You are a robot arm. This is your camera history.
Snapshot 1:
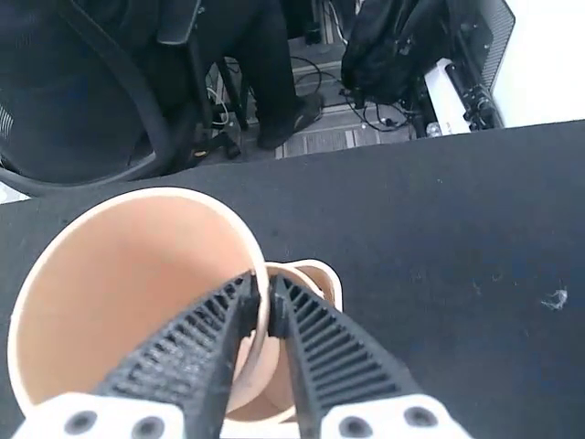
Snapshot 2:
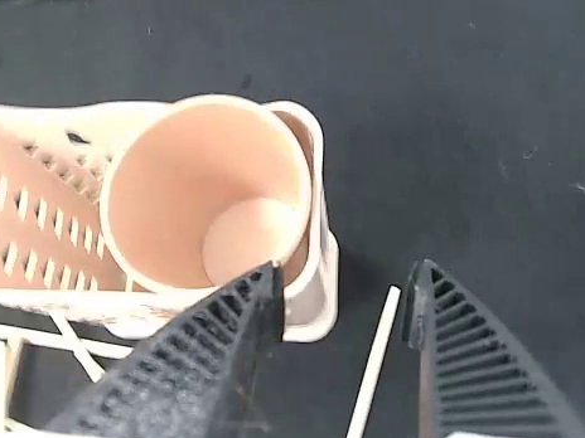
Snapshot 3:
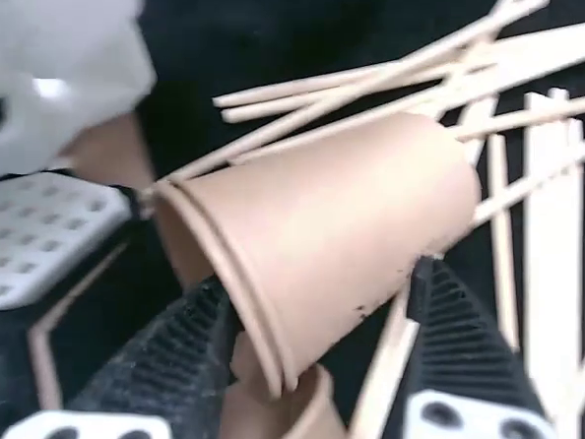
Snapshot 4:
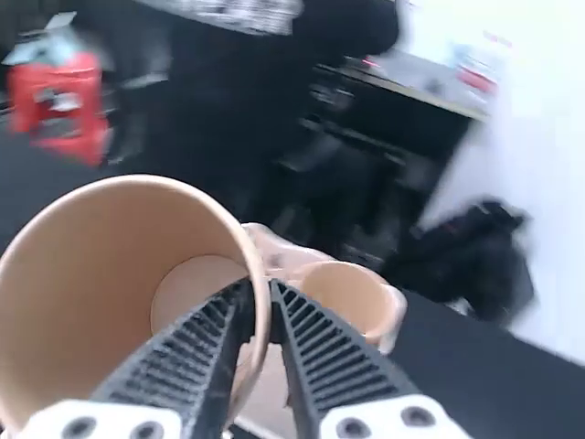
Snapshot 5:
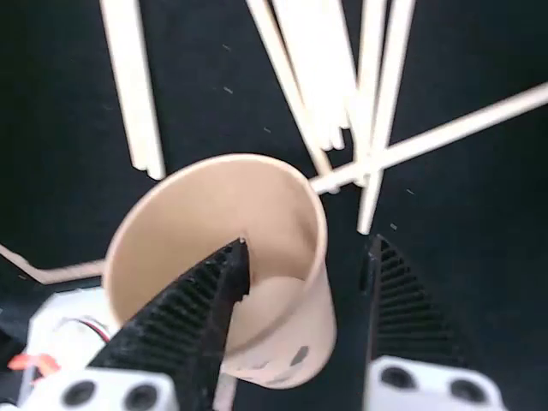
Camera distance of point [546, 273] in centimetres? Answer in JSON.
{"value_cm": 19.9}
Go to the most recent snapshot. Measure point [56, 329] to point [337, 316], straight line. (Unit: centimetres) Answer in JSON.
{"value_cm": 15.1}
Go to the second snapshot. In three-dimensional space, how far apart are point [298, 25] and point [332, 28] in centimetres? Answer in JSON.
{"value_cm": 2.4}
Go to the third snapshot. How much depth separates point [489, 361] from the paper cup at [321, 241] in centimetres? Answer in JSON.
{"value_cm": 3.3}
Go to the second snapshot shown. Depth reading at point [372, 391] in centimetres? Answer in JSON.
{"value_cm": 32.8}
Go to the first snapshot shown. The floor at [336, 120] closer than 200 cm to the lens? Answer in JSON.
{"value": true}
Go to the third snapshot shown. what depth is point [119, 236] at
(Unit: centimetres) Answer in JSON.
{"value_cm": 18.3}
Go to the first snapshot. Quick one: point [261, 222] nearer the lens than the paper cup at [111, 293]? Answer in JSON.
{"value": false}
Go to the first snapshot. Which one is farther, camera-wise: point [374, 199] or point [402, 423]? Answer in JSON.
{"value": "point [374, 199]"}
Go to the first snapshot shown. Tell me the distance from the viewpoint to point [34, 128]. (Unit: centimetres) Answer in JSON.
{"value_cm": 68.3}
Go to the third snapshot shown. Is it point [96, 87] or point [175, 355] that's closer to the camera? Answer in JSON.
{"value": "point [175, 355]"}
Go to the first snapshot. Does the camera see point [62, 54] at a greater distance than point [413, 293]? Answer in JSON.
{"value": true}
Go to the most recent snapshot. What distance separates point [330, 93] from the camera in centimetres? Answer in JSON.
{"value_cm": 16.1}
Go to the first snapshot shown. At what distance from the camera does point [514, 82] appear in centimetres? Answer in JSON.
{"value_cm": 76.8}
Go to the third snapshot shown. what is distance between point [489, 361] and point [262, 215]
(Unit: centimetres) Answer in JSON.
{"value_cm": 6.3}
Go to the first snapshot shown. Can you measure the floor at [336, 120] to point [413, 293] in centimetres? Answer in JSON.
{"value_cm": 72.0}
